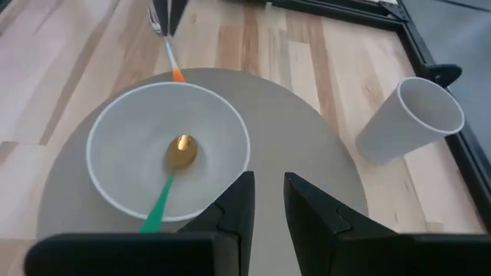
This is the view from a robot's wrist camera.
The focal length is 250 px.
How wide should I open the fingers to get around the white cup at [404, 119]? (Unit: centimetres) I'd put it at 7.2 centimetres.
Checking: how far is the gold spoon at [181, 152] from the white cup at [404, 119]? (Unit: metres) ~0.258 metres
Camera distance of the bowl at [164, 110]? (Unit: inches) I'd say 11.4 inches.
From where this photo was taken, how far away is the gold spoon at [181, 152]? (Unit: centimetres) It's 29.0 centimetres away.
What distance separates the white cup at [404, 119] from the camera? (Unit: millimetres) The white cup at [404, 119] sits about 281 millimetres away.
